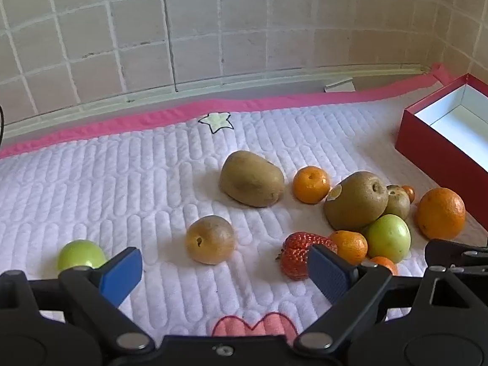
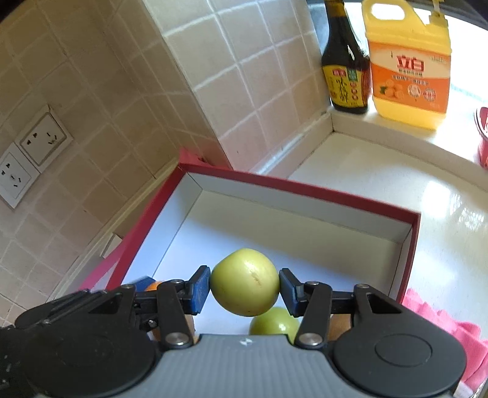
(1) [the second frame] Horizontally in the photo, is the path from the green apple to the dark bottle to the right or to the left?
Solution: right
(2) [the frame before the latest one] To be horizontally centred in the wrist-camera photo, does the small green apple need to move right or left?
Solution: right
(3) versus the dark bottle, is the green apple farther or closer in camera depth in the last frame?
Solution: closer
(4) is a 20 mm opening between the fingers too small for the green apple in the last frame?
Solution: Yes
